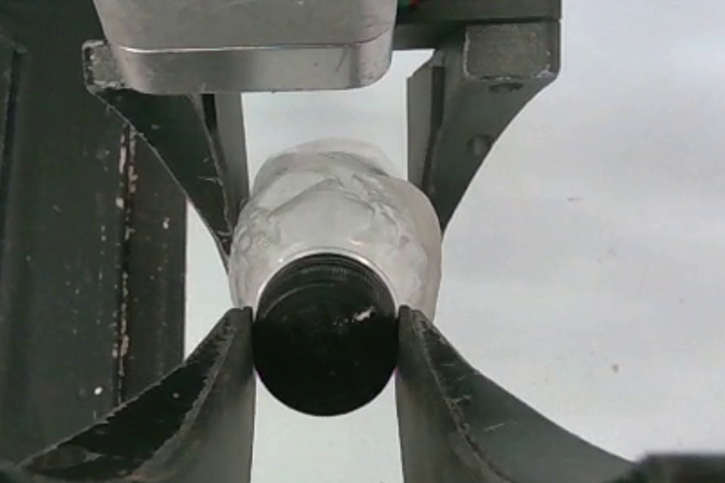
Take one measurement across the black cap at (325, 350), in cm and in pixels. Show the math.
Real size ≈ 3.4 cm
Opposite edges: (325, 255), (325, 415)
Apparent size = 415 - 255 = 160 px
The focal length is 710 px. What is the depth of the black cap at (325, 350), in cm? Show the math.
Distance = focal length · real size / apparent size = 710 · 3.4 / 160 = 15.1 cm
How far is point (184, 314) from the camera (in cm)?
36.3
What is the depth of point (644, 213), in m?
0.449
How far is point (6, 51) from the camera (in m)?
0.373
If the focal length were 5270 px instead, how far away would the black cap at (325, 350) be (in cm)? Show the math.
Distance = focal length · real size / apparent size = 5270 · 3.4 / 160 = 112.0 cm
